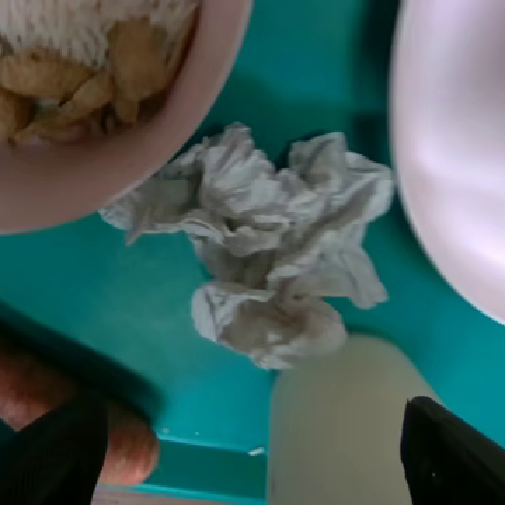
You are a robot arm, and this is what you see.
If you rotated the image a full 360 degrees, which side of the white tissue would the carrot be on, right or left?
left
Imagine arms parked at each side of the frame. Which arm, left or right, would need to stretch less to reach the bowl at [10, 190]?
left
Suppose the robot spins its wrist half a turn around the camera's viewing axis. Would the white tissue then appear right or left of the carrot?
left
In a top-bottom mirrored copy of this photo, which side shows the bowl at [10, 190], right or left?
left
